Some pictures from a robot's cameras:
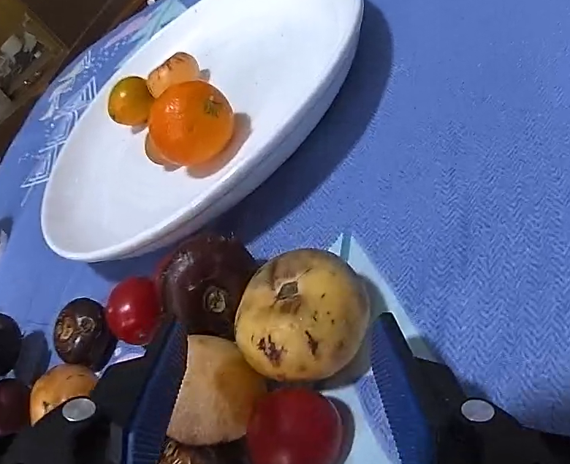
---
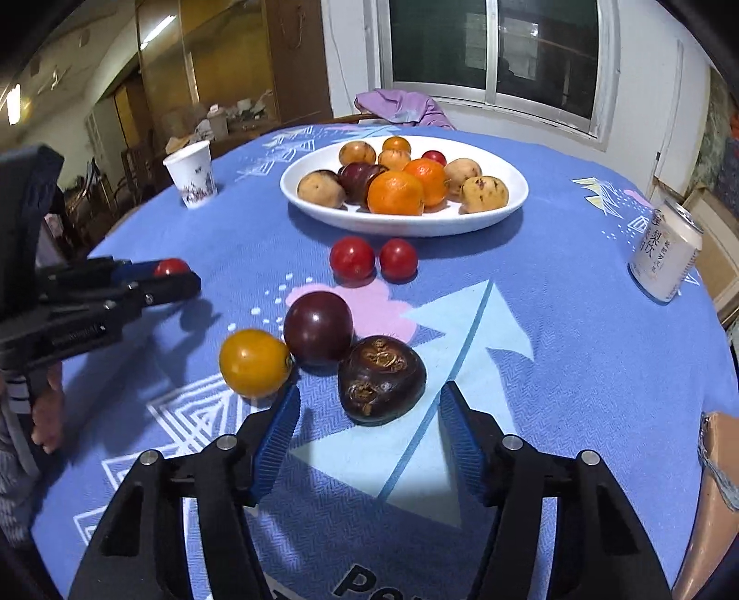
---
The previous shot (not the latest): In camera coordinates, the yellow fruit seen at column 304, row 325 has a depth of 12.9 cm.
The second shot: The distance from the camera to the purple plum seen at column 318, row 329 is 13.8 cm.
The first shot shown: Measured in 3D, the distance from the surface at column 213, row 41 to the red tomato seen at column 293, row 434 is 31.5 cm.
